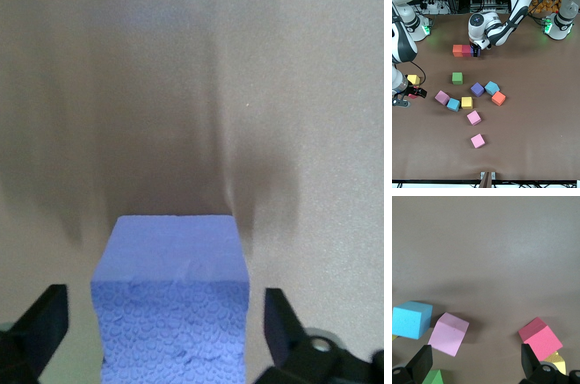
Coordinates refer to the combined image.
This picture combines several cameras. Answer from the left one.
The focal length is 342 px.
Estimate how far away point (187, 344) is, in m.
0.122
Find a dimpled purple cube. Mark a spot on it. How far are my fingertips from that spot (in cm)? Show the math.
Where the fingertips would meet: pixel (167, 305), depth ~ 16.4 cm
Dimpled purple cube: pixel (171, 314), depth ~ 12.0 cm
Ahead = object depth - fingertip depth = 12.0 - 16.4 = -4.4 cm
Right of the fingertips ~ 0.4 cm
Down from the fingertips ~ -1.4 cm
Total distance = sqrt(ahead**2 + right**2 + down**2) = sqrt((-4.4)**2 + 0.4**2 + (-1.4)**2) = 4.6 cm
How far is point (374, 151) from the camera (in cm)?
15.5
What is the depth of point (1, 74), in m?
0.178
